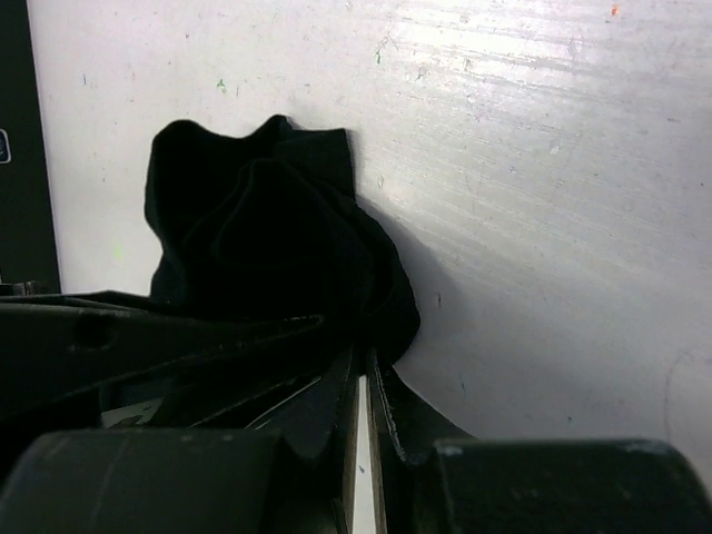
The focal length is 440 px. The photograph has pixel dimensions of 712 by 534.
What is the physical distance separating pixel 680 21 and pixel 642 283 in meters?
0.053

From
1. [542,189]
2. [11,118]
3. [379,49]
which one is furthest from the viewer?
[11,118]

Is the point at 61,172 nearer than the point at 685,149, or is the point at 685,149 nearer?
the point at 685,149

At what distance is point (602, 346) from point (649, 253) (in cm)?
2.5

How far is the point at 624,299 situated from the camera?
101 mm

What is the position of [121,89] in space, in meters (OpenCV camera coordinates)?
(-0.139, -0.106, 0.248)

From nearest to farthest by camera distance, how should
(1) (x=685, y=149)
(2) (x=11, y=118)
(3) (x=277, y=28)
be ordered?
(1) (x=685, y=149) < (3) (x=277, y=28) < (2) (x=11, y=118)

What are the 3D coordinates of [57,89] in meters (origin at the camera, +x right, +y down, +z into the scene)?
(-0.225, -0.135, 0.316)

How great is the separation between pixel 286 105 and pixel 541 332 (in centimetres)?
11.8

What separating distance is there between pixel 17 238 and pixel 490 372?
423mm

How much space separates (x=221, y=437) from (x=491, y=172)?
0.101 metres

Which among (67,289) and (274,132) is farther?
(67,289)

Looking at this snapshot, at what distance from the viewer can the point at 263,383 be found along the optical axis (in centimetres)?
12.7

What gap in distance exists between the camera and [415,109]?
12.7cm

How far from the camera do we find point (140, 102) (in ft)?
0.773

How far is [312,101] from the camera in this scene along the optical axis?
0.502ft

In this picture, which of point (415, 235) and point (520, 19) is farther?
point (415, 235)

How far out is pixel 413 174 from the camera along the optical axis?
13.2 cm

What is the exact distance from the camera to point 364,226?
139 millimetres

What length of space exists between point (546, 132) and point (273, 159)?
8.3 cm

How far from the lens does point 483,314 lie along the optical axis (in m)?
0.126

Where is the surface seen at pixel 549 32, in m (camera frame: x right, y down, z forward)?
(0.042, -0.056, 0.100)

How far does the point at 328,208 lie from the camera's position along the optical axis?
0.141m
